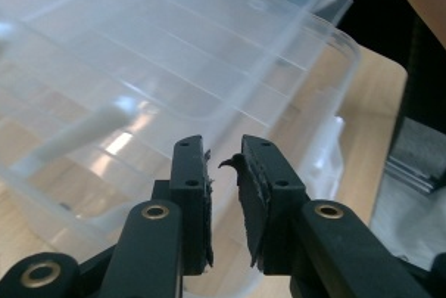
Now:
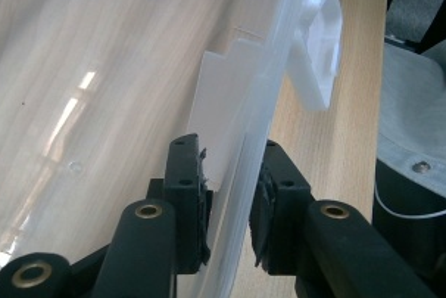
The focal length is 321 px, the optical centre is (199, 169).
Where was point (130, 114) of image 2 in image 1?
hidden
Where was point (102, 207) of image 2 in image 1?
hidden
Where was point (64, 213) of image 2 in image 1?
hidden
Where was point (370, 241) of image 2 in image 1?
on the gripper
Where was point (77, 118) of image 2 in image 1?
hidden
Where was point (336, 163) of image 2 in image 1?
hidden
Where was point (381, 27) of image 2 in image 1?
[380, 170]
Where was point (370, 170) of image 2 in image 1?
hidden
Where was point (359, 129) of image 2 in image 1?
hidden
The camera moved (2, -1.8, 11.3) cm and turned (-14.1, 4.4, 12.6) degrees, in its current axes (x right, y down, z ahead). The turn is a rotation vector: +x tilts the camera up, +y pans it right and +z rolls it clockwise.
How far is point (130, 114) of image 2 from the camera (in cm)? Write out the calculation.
Same point in image 1: hidden, so can't triangulate
Depth by eye ≈ 19.4 cm
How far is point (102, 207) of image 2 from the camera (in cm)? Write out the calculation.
Same point in image 1: hidden, so can't triangulate
Depth by eye ≈ 16.9 cm
